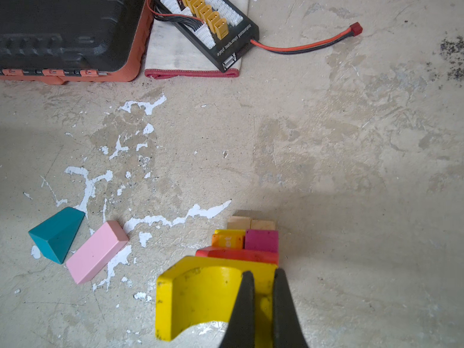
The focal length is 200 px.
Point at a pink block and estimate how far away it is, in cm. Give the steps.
Position in the image: (101, 247)
Opposite edges: (85, 241), (107, 262)
Span in the image = sqrt((107 - 85)^2 + (262 - 241)^2) = 30 px
True span ≈ 3.2 cm
Depth = focal length * true span / span in the image = 200 * 3.2 / 30 = 21.3 cm
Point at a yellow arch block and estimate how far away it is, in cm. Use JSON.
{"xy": [197, 288], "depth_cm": 9.1}
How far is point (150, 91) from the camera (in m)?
0.274
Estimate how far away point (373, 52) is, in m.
0.247
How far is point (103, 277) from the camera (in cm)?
22.4
